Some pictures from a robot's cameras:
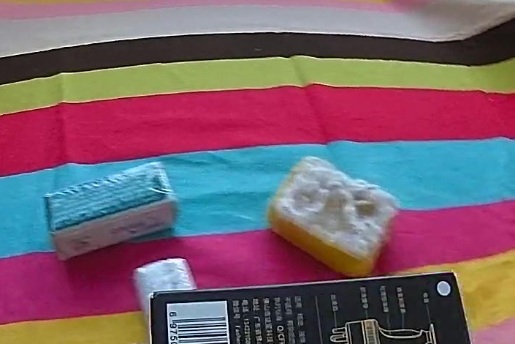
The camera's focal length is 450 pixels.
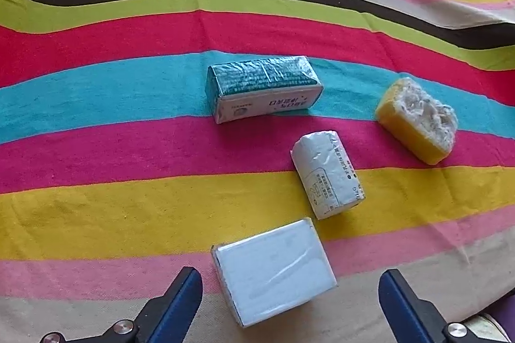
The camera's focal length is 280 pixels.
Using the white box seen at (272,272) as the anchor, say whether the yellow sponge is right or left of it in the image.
Right
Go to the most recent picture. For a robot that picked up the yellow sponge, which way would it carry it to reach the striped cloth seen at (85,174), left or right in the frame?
Left
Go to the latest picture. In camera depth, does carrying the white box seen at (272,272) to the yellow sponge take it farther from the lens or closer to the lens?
Farther
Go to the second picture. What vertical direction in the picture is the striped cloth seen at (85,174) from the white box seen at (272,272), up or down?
Up
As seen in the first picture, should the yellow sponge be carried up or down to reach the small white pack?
Down
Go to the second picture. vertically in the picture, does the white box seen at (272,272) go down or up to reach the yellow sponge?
Up
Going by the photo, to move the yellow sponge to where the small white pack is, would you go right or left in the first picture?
Left
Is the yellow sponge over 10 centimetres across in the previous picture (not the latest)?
No
